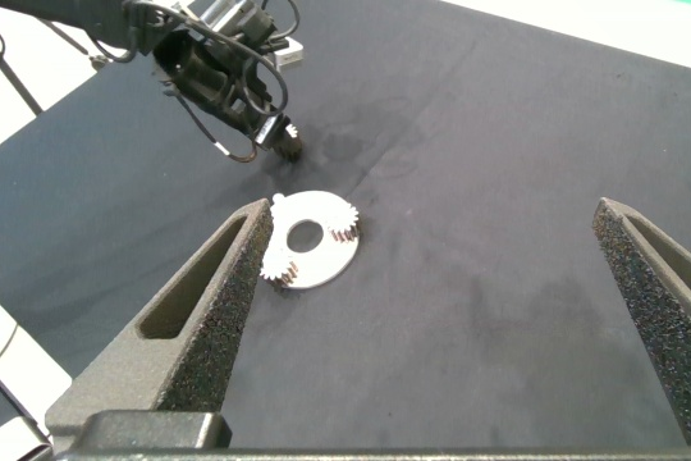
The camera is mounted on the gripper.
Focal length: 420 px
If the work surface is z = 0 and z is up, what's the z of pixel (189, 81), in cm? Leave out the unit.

18.5

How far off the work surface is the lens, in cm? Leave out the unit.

44.7

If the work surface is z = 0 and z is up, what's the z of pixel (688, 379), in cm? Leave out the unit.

35.4

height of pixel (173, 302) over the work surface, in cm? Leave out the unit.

37.1

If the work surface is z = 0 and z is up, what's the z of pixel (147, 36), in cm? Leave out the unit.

23.8

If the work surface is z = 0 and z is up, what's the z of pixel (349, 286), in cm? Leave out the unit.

0.0

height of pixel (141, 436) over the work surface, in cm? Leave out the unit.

38.4

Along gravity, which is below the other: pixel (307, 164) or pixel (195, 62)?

pixel (307, 164)

